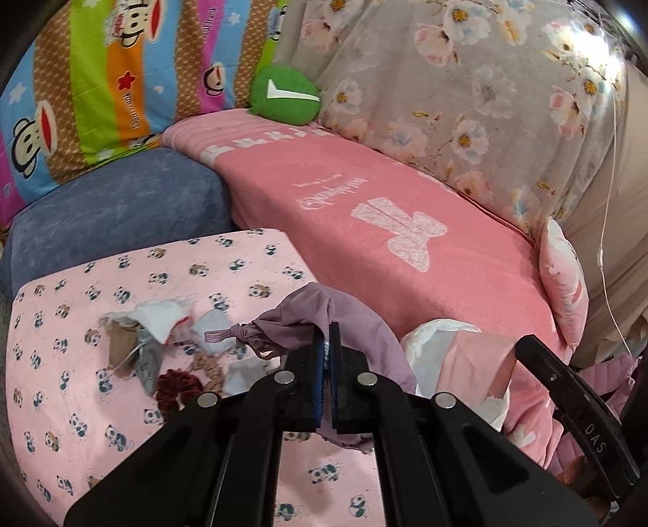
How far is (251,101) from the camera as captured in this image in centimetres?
94.0

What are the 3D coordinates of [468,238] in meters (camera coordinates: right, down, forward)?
(0.405, -0.079, 0.649)

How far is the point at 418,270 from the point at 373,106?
807 mm

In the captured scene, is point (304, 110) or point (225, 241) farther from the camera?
point (304, 110)

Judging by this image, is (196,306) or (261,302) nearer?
(196,306)

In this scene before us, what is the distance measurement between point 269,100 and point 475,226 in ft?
3.27

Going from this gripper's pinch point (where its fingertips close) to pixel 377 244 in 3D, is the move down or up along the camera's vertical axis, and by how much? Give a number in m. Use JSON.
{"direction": "up", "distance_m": 0.078}

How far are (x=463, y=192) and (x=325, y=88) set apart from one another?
2.602 ft

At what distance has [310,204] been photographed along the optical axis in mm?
539

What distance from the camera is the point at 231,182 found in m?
0.62

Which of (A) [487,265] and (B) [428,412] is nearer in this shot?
(B) [428,412]

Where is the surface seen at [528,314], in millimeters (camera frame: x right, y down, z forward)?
(512, 125, 485)

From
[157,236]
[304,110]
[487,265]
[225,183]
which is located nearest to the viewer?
[157,236]

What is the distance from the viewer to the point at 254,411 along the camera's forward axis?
61mm

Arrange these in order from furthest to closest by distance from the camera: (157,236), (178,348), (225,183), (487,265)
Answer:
(225,183) → (487,265) → (157,236) → (178,348)

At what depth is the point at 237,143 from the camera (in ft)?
2.27

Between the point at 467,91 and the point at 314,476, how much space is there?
112.4cm

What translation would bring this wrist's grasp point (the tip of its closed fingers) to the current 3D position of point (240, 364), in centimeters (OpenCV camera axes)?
(-11.4, 9.2, 15.7)

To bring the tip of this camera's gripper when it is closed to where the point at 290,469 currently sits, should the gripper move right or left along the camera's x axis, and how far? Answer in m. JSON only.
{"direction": "left", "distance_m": 0.046}

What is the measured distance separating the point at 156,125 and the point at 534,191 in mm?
1455

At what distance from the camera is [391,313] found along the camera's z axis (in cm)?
50.5

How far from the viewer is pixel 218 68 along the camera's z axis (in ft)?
2.19

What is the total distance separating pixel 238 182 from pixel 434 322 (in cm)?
57.1

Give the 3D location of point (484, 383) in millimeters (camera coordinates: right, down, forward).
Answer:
(109, 83, 136)

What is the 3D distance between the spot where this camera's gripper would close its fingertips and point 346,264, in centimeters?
39.0

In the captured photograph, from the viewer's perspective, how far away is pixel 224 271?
0.40 metres

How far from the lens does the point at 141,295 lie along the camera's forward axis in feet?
1.02
